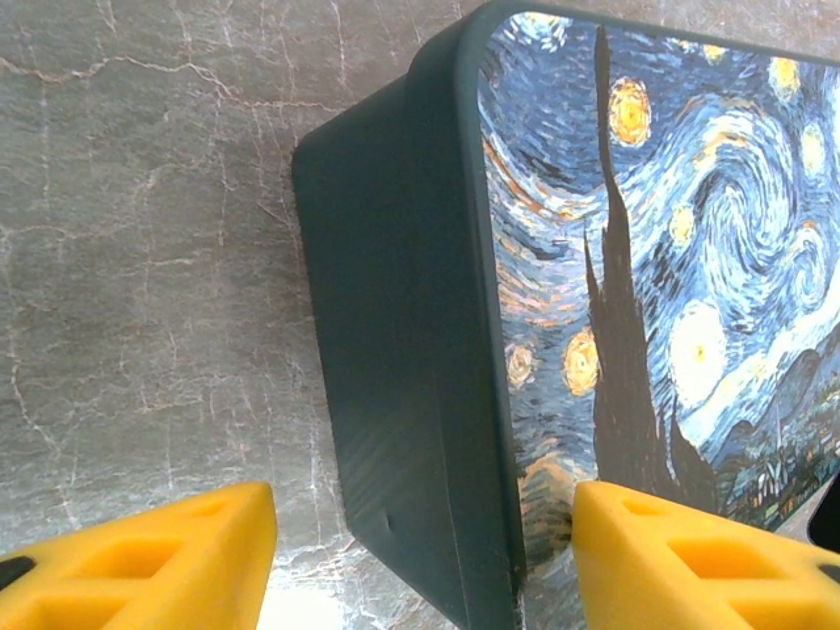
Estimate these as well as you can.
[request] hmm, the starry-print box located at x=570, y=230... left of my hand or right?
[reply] The starry-print box located at x=570, y=230? right.
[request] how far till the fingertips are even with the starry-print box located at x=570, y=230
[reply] Approximately 0.7in.
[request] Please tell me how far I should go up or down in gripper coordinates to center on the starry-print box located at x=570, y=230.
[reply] Move 1.8in up.
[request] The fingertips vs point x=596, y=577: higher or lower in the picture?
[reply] The fingertips are higher in the picture.
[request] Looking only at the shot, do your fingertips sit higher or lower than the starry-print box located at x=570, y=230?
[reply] In the shot, the fingertips appear lower than the starry-print box located at x=570, y=230.
